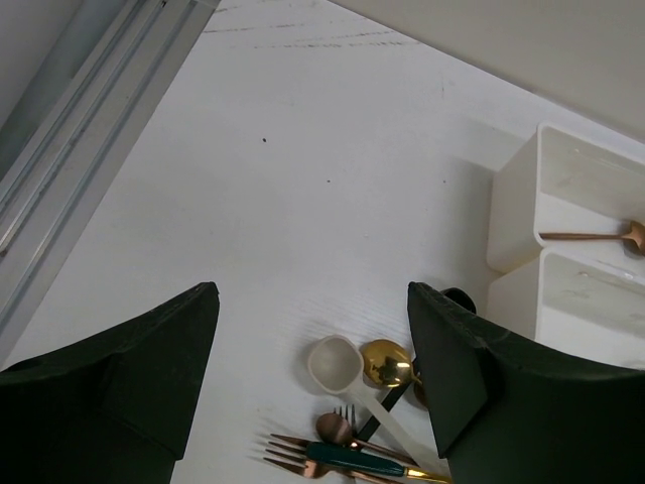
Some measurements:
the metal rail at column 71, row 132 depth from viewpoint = 391mm.
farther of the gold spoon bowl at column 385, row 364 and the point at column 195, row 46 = The point at column 195, row 46.
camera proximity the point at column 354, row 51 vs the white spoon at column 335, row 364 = The white spoon at column 335, row 364.
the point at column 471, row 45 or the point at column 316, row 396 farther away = The point at column 471, row 45.
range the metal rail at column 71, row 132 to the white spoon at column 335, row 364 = 346mm.
